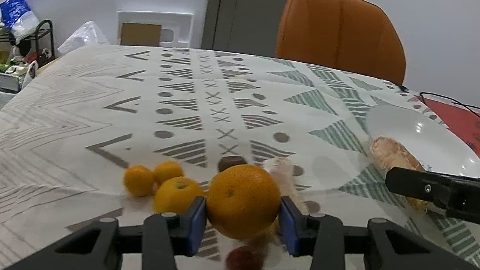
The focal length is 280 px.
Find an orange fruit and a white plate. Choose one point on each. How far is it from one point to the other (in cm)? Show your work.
Orange fruit: pixel (243, 196), depth ≈ 13.4 cm
White plate: pixel (440, 151), depth ≈ 33.7 cm
Difference across the image ≈ 28.6 cm
Depth difference = 33.7 - 13.4 = 20.3 cm
Total distance = √(difference across the image² + depth difference²) = √(28.6² + 20.3²) = 35.1 cm
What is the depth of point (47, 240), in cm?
15.3
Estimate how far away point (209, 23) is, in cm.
158.8
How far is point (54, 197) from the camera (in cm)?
18.3
